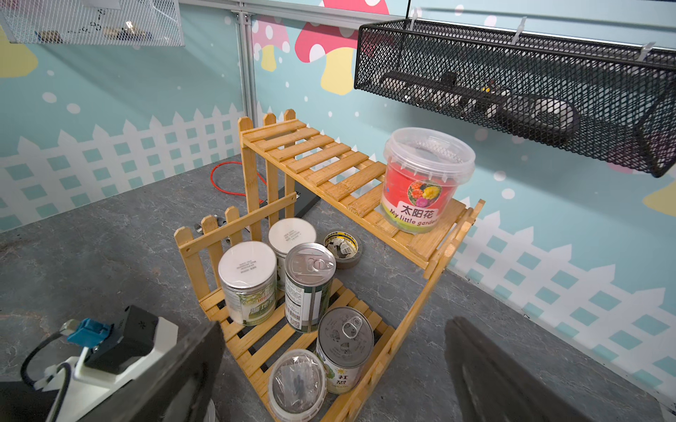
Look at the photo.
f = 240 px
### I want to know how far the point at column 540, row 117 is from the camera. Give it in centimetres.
Maybe 29 cm.

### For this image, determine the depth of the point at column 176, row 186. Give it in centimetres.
68 cm from the camera.

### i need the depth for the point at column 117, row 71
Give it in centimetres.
It's roughly 56 cm from the lens.

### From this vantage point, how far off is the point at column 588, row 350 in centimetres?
Depth: 48 cm.

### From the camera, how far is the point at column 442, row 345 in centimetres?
Maybe 43 cm.

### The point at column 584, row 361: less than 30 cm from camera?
No.

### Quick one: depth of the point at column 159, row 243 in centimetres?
Roughly 52 cm from the viewpoint.

